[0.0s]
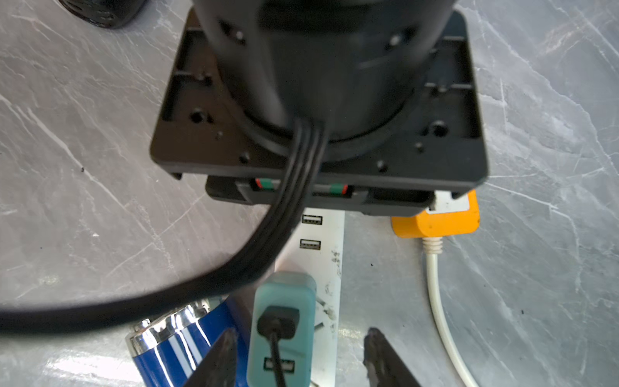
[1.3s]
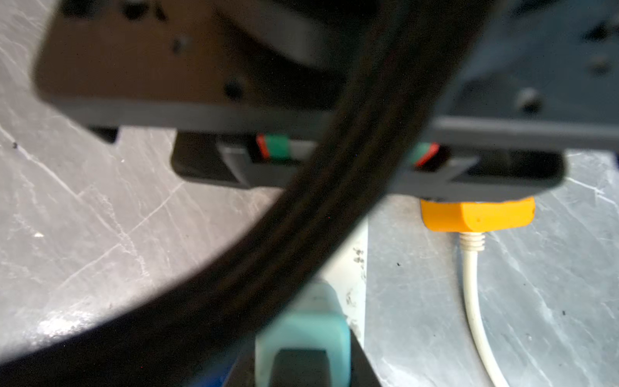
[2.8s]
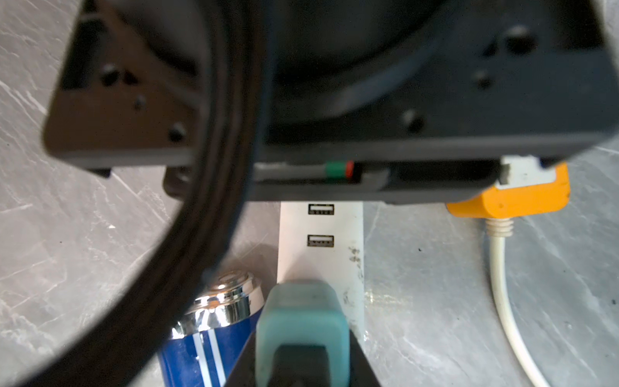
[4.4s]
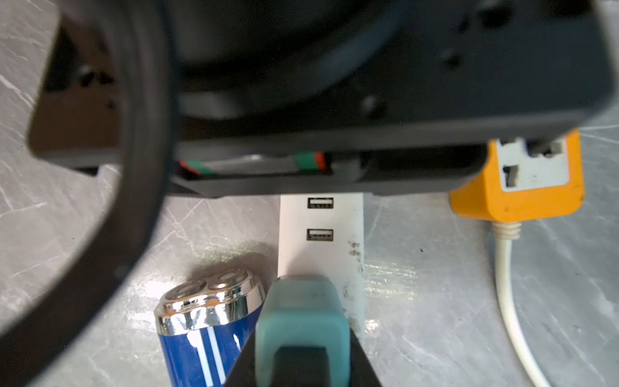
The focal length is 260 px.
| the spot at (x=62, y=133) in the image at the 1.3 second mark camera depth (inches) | 4.7 |
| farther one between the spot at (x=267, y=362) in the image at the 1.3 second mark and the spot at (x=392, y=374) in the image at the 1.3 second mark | spot at (x=392, y=374) in the image at the 1.3 second mark |
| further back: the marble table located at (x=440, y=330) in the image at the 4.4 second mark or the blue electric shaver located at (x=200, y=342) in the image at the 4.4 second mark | marble table |
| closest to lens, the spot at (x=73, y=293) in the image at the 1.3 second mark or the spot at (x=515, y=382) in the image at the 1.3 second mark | spot at (x=73, y=293) in the image at the 1.3 second mark |
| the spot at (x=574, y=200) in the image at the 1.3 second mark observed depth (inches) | 7.8 |
